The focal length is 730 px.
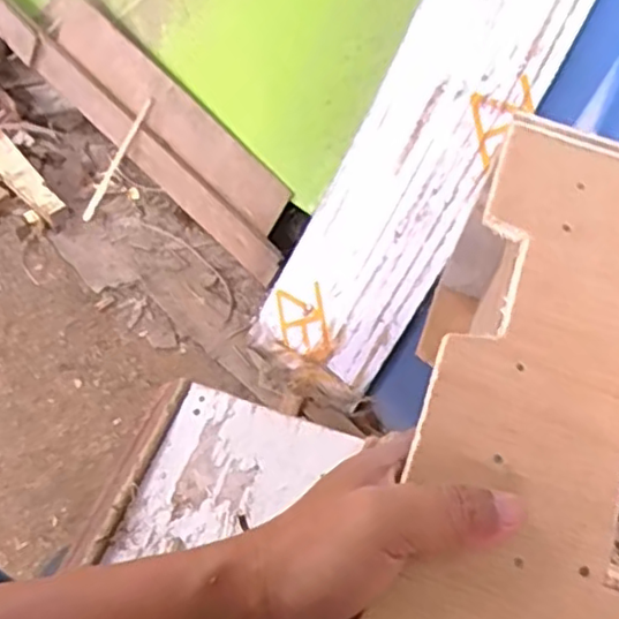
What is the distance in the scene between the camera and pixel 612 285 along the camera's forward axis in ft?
1.08

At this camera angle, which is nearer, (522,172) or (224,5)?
(522,172)

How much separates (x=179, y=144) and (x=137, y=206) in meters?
0.11

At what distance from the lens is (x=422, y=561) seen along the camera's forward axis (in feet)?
0.88

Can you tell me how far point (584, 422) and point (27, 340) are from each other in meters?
0.80

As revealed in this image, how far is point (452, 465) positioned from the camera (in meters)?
0.29

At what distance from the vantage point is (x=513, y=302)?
1.062 feet

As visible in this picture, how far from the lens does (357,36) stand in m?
0.90

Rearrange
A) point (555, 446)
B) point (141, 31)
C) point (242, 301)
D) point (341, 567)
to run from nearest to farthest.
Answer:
point (341, 567)
point (555, 446)
point (242, 301)
point (141, 31)

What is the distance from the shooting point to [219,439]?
1.711ft

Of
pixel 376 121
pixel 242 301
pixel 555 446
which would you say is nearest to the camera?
pixel 555 446

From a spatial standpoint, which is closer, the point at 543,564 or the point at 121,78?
the point at 543,564

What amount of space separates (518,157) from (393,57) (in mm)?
561

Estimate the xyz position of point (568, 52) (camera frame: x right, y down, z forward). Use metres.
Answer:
(0.254, -0.247, 0.761)

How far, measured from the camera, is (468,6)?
818mm

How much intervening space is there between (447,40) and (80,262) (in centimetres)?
54.6

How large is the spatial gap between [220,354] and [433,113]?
37.4 centimetres

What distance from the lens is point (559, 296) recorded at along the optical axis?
1.070 feet

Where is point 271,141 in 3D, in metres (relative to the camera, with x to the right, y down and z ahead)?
(-0.048, -0.208, 0.964)

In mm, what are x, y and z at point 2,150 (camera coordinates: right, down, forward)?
(-446, -226, 1104)

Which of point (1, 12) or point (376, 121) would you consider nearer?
point (376, 121)

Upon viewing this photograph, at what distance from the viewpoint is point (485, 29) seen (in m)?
0.81

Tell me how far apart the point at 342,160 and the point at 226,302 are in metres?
0.23
